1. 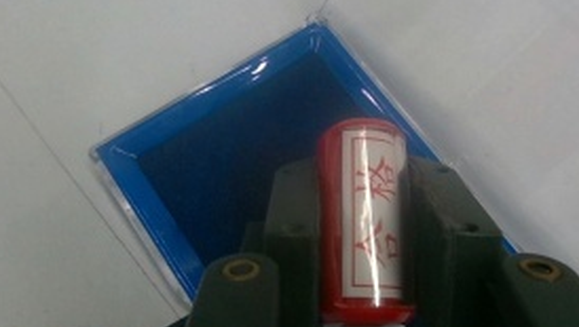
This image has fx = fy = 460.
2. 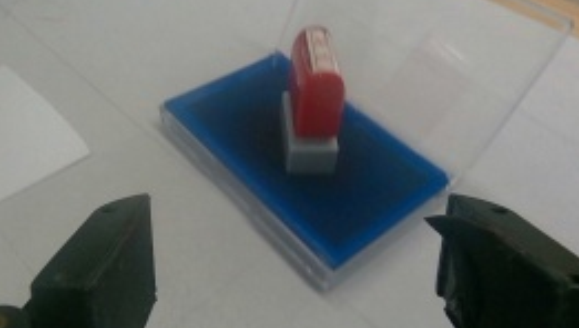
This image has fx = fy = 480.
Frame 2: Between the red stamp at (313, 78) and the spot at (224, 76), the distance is 9.3 cm.
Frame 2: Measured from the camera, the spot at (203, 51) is 32.8 cm away.
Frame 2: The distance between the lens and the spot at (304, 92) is 20.8 cm.
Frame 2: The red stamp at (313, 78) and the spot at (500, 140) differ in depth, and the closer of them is the red stamp at (313, 78).
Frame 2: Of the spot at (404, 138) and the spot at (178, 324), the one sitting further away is the spot at (404, 138).
